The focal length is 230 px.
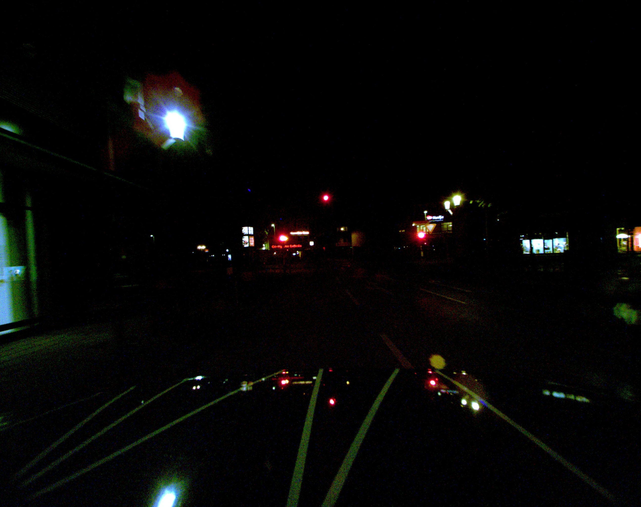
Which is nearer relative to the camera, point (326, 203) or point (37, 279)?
point (37, 279)

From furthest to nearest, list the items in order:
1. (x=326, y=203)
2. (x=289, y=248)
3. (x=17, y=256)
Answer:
(x=289, y=248) → (x=326, y=203) → (x=17, y=256)

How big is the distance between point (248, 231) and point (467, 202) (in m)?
36.7

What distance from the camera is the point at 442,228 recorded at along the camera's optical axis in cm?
4036

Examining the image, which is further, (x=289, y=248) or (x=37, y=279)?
(x=289, y=248)

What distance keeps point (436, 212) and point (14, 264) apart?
4573 cm

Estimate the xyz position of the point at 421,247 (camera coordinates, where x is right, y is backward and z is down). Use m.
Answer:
(21.33, -48.40, -1.90)

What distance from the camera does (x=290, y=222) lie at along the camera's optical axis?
5368 centimetres

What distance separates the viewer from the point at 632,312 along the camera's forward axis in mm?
5159

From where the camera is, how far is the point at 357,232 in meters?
59.5

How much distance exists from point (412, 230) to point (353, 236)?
21.5 m

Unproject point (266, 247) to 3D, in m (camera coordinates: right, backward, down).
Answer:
(-12.82, -52.41, -2.04)

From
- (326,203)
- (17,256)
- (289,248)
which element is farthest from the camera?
(289,248)

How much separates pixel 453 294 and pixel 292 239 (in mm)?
47213

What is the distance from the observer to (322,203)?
18533 millimetres

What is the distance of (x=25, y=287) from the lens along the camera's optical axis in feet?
15.6

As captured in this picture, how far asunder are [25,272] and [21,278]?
0.15m

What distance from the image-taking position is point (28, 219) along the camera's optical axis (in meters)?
4.92

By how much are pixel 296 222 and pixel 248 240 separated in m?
28.7

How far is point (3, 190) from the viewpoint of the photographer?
4676 millimetres

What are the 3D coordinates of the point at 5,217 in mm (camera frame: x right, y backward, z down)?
(-6352, -4527, -766)

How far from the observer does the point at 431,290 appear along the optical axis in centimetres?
955
